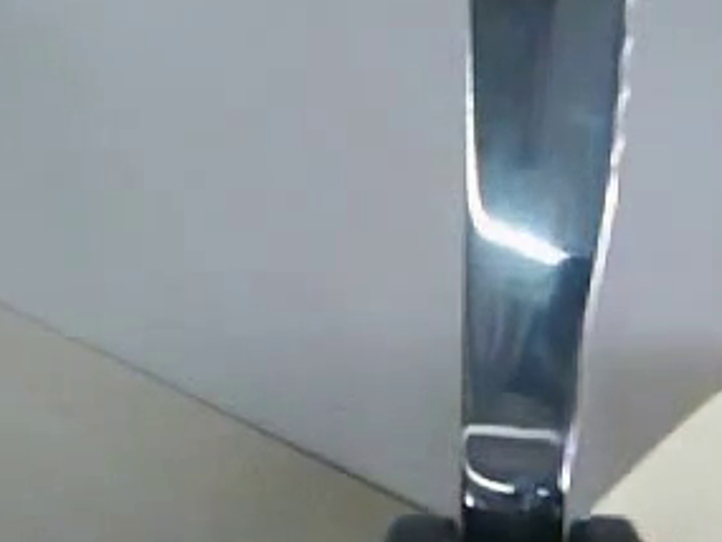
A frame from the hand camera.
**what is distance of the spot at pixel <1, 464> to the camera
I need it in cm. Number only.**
54.5

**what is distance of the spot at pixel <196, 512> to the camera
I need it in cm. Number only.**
50.9

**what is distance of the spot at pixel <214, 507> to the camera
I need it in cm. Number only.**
51.1

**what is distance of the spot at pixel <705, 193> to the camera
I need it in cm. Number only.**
34.3

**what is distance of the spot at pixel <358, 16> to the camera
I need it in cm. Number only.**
40.3

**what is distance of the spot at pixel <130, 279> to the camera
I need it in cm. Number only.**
56.4

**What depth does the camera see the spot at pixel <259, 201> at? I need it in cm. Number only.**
48.1

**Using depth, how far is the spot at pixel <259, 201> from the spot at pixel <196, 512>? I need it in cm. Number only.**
12.8

